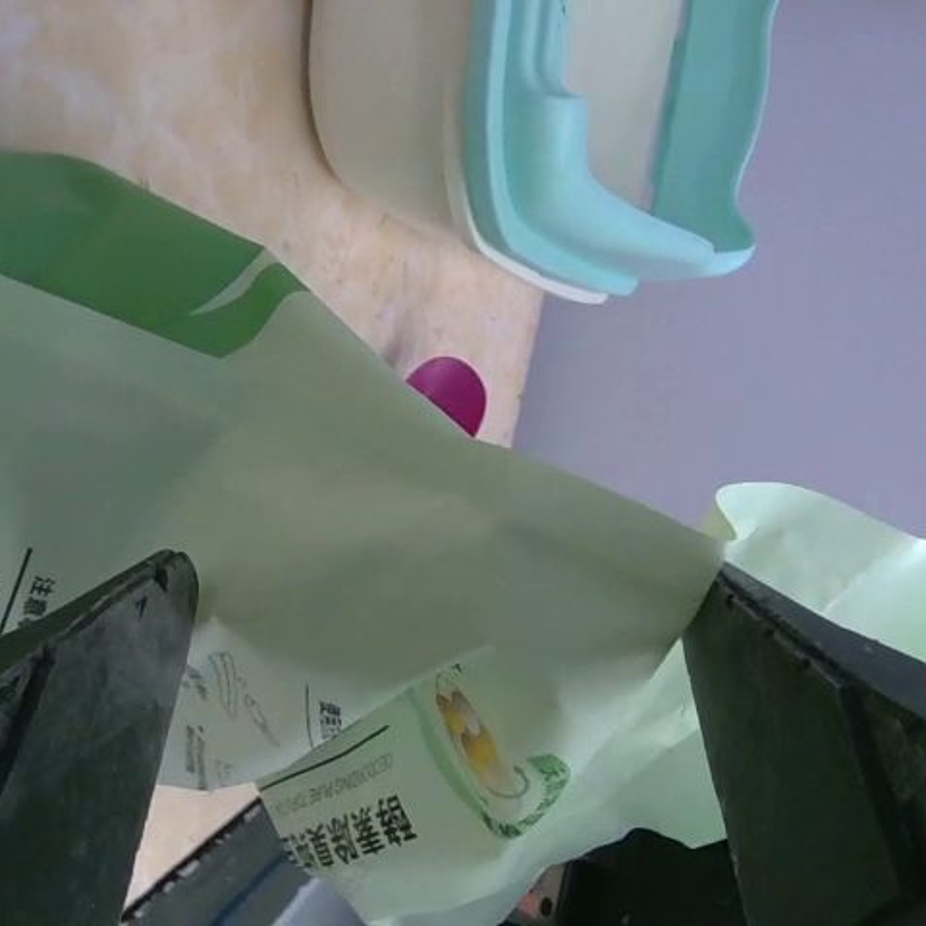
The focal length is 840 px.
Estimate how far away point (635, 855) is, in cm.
26.8
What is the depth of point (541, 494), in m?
0.134
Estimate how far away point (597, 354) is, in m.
0.932
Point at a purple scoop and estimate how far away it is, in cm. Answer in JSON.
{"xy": [444, 377], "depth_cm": 53.8}
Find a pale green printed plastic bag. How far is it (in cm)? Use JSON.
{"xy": [12, 381], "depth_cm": 15.6}
